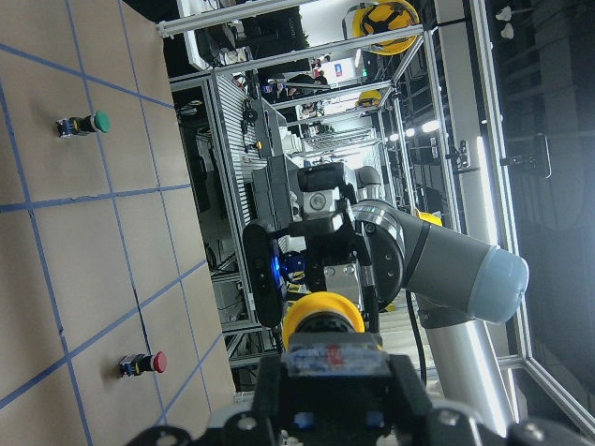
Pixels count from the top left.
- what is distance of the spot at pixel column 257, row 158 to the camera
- approximately 249.3 cm
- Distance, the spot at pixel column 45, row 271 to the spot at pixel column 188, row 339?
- approximately 54.2 cm
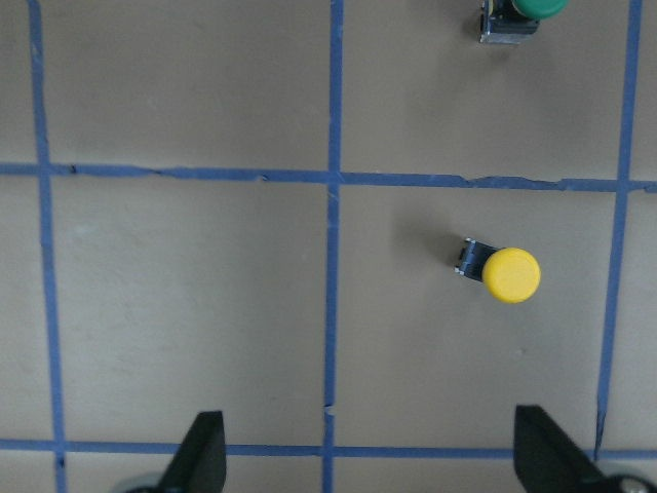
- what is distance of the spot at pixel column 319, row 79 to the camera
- approximately 38.0 cm
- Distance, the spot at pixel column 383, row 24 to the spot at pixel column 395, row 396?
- approximately 30.9 cm
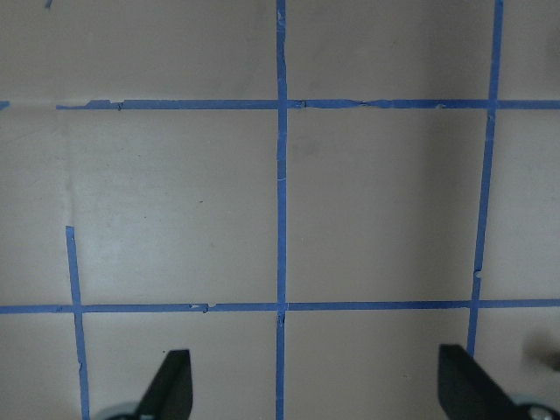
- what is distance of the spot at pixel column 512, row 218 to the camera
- approximately 48.4 cm
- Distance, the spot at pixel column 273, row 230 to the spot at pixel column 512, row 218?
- approximately 28.5 cm
